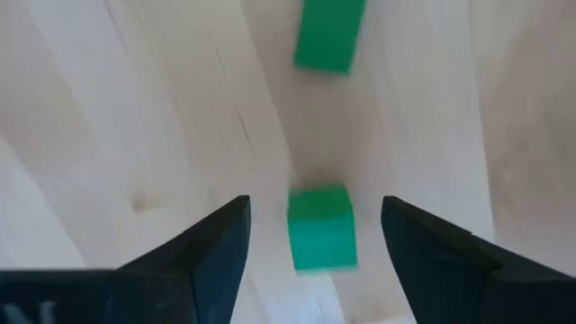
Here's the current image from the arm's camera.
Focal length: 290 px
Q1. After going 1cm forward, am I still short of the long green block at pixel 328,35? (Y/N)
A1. Y

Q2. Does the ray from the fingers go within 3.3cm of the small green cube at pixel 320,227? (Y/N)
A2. Y

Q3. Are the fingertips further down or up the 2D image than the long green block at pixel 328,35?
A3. down

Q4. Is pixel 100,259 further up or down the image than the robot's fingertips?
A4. down

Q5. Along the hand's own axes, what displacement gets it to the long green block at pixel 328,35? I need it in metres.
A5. right by 0.007m / up by 0.062m / forward by 0.036m

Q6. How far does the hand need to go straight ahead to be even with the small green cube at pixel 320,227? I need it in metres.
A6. roughly 0.010m

